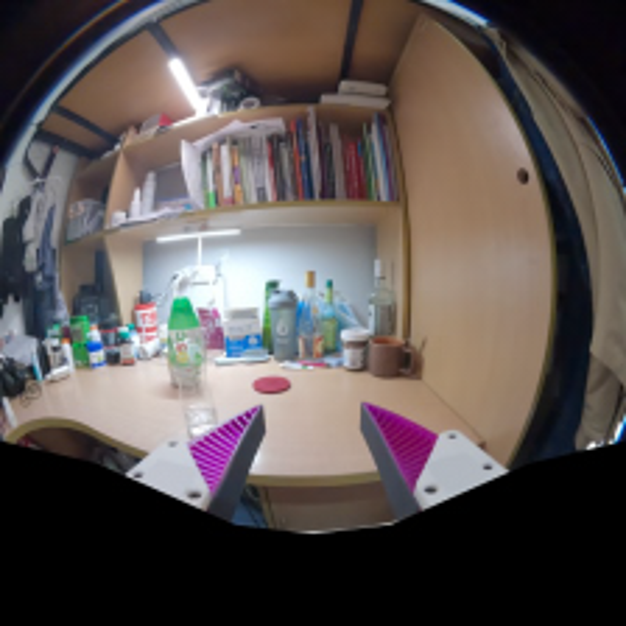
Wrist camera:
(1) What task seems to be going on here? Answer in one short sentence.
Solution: A gripper seems to be about to handle something on the cluttered desk.
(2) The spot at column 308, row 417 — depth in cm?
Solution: about 42.4 cm
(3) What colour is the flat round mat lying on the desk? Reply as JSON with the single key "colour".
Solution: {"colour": "red"}
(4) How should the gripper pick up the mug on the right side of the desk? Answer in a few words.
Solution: Grip it by the handle, keeping it upright.
